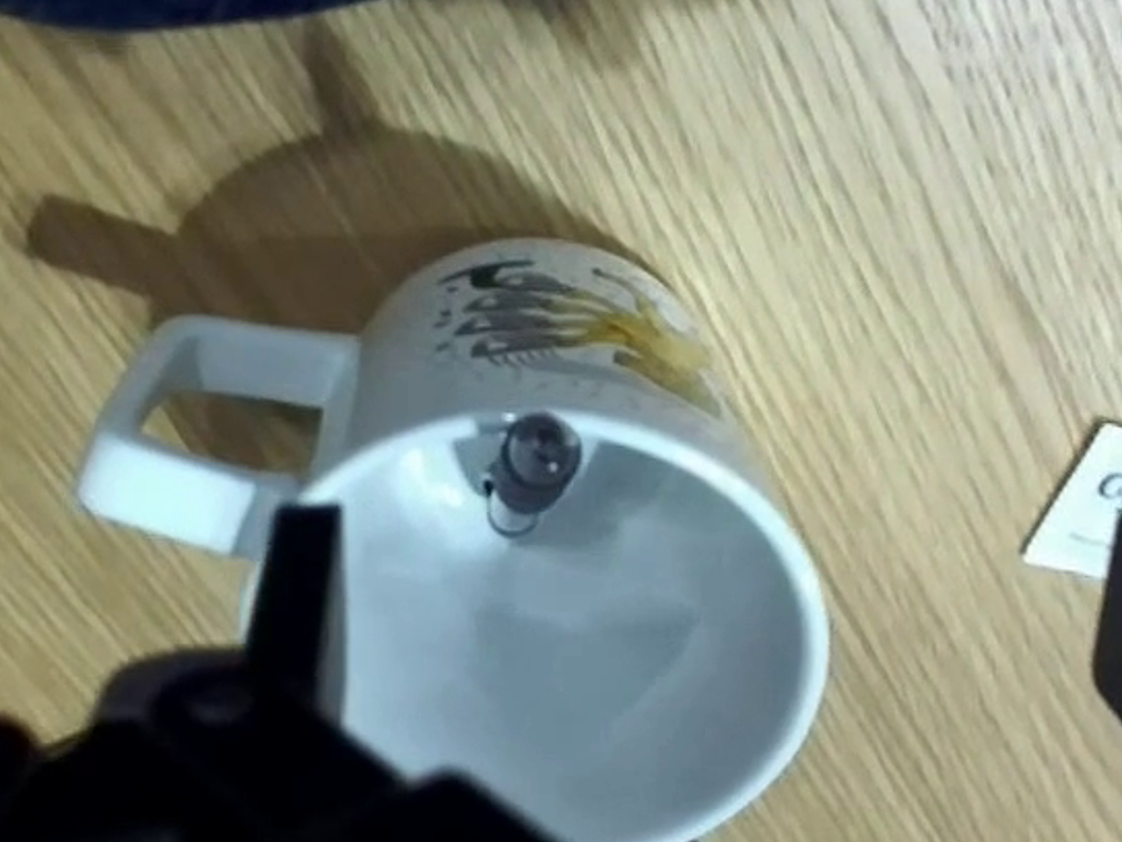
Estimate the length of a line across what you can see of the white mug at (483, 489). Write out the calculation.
Actual size ≈ 12.1 cm
Endpoints: (295, 329), (794, 754)
Size in pixels = √((794 − 295)² + (754 − 329)²) = 655 px
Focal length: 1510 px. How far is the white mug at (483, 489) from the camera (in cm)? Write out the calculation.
Depth = focal length × actual size ÷ size in pixels = 1510 × 12.1 ÷ 655 = 27.9 cm
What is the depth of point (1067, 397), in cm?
31.8
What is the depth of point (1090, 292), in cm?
30.5
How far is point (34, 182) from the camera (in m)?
0.305
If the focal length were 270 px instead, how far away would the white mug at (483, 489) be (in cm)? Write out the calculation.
Depth = focal length × actual size ÷ size in pixels = 270 × 12.1 ÷ 655 = 5.0 cm
